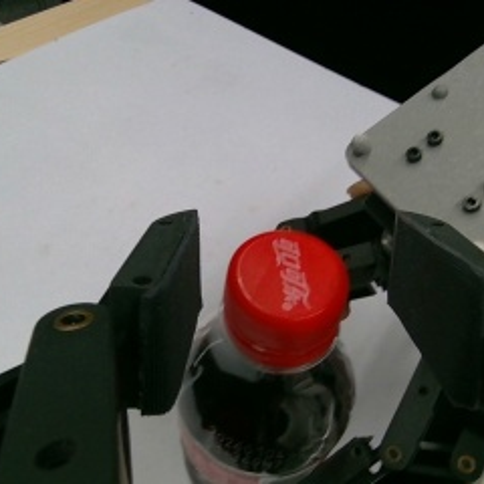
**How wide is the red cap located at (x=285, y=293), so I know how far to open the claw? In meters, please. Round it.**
0.03 meters

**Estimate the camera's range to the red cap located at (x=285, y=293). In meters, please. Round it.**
0.11 meters

